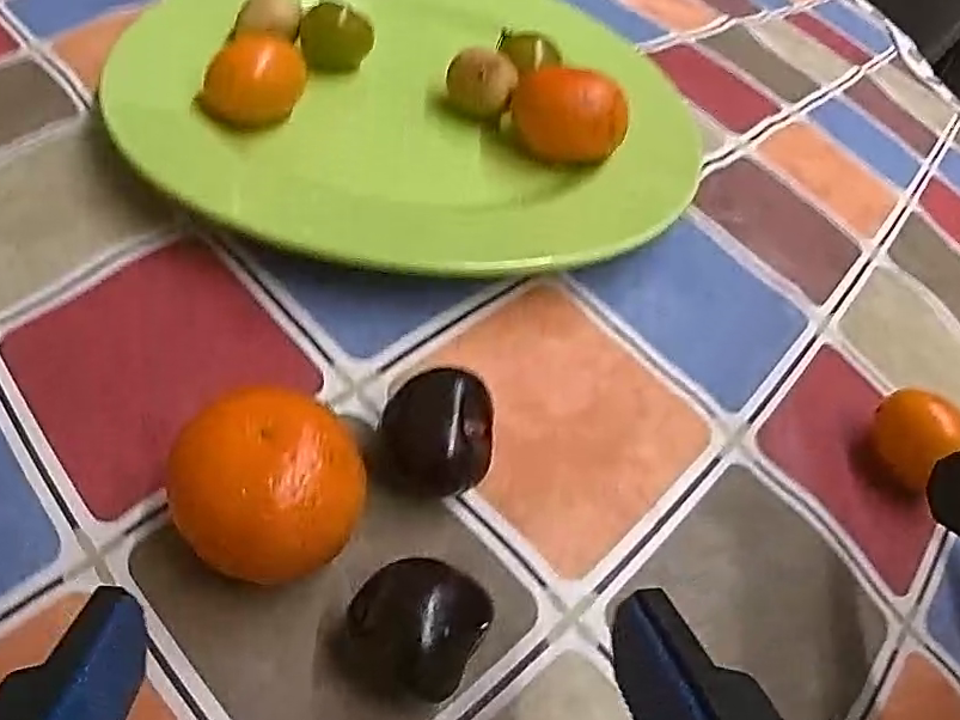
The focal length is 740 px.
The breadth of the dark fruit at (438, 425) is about 2.5 centimetres.
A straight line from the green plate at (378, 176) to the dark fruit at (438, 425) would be 10.7 centimetres long.
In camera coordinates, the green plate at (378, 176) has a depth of 22.9 centimetres.
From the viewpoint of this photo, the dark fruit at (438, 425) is 15.7 centimetres away.
